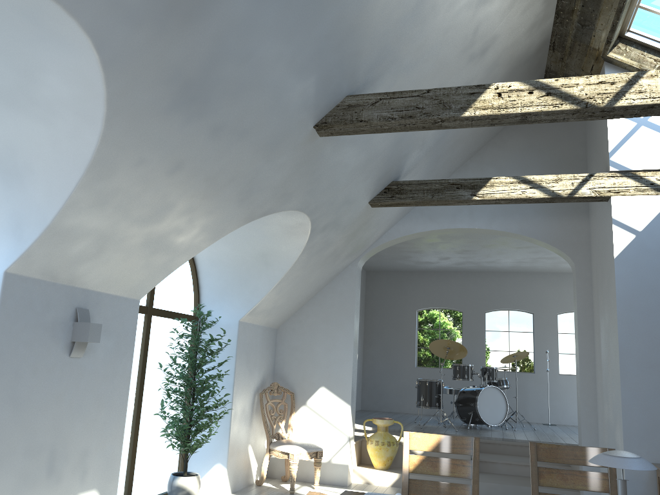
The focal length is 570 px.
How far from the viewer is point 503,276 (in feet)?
38.6

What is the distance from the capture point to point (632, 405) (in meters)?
5.00

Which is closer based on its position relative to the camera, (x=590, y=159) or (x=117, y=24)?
(x=117, y=24)

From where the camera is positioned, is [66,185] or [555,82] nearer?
[66,185]

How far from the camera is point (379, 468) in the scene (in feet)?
23.1

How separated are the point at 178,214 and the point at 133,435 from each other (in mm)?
2477

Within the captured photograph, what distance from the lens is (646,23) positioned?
5.32 metres

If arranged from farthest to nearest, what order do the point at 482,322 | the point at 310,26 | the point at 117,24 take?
the point at 482,322, the point at 310,26, the point at 117,24

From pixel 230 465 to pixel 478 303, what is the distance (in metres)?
7.15

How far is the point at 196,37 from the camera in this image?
2862mm

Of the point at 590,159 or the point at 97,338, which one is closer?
the point at 97,338

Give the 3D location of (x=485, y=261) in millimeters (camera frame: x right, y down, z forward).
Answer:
(2922, 260, 10731)

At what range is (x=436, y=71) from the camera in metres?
4.80

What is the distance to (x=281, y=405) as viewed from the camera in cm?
715

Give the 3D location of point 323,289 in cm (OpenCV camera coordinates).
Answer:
(-9, 53, 732)

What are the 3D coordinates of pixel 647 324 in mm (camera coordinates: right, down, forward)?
(2833, 687, 5101)

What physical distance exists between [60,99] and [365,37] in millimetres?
1947

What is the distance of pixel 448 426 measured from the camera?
9.36 meters

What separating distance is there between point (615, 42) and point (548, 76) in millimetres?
1012

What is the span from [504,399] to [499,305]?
2749 mm

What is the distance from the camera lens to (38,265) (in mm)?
3415

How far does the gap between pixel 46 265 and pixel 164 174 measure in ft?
2.93

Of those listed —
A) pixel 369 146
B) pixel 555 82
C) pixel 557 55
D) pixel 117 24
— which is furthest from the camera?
pixel 557 55
